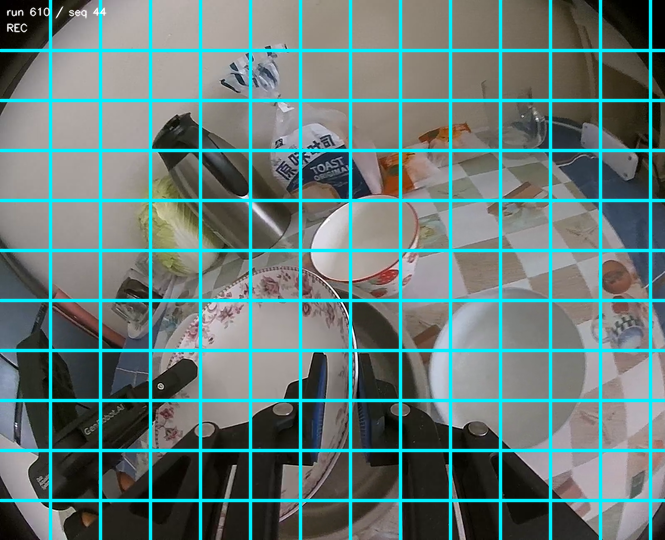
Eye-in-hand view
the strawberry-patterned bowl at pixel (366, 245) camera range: 30 centimeters.
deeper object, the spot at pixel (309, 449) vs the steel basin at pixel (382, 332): The steel basin at pixel (382, 332).
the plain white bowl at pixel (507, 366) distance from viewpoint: 16 centimeters.
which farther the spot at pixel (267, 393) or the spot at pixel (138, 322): The spot at pixel (138, 322).
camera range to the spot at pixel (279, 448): 6 centimeters.
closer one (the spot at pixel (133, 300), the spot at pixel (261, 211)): The spot at pixel (261, 211).
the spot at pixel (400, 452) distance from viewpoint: 6 centimeters.
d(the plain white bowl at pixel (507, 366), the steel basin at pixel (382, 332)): 10 centimeters.
